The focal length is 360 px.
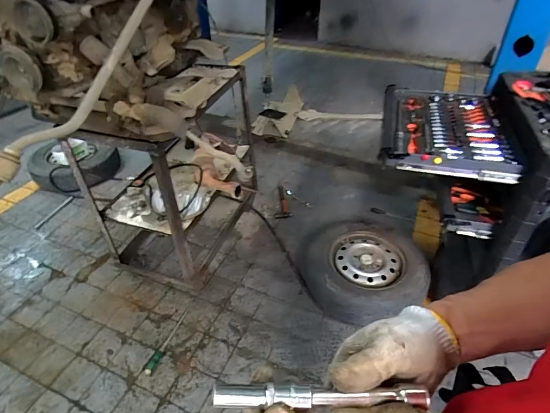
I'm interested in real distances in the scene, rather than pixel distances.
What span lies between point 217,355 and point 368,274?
782 mm

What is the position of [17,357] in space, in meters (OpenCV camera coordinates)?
(-1.132, 0.663, 1.566)

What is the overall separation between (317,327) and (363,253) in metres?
0.436

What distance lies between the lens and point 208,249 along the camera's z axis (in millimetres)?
2048

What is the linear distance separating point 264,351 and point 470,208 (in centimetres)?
103.2

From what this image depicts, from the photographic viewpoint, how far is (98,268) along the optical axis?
6.406 feet

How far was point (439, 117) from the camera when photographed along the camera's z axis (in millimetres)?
1356

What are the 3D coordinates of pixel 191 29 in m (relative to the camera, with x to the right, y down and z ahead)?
(-0.385, -0.820, 1.655)

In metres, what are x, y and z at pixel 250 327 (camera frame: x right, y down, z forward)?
(-0.113, 0.564, 1.661)

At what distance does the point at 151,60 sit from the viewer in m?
1.439

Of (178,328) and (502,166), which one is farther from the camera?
(178,328)

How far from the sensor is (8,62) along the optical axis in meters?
1.059

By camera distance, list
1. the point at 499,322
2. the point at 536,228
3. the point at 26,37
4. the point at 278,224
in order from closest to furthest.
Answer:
the point at 499,322
the point at 26,37
the point at 536,228
the point at 278,224

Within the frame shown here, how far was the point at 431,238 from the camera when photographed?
2.078 meters

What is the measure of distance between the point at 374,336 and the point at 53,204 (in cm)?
258.8

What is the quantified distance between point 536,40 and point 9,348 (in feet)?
9.176

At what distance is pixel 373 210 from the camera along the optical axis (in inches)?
89.94

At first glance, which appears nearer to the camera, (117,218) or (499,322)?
(499,322)

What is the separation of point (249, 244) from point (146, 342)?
0.746 m

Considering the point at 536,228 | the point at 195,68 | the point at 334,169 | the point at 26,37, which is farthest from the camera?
the point at 334,169

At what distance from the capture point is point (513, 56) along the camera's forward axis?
5.671ft

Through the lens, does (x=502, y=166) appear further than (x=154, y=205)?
No

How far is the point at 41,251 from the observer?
2061 mm
